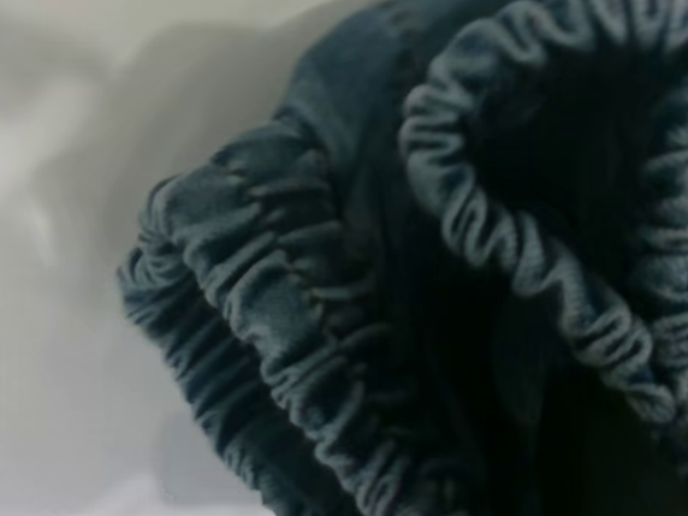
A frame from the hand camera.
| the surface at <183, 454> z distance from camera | 0.187m |
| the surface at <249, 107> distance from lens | 0.181m |
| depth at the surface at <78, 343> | 0.169m |
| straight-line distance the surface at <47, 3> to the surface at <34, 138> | 0.028m |
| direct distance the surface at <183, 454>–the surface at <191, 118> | 0.084m |
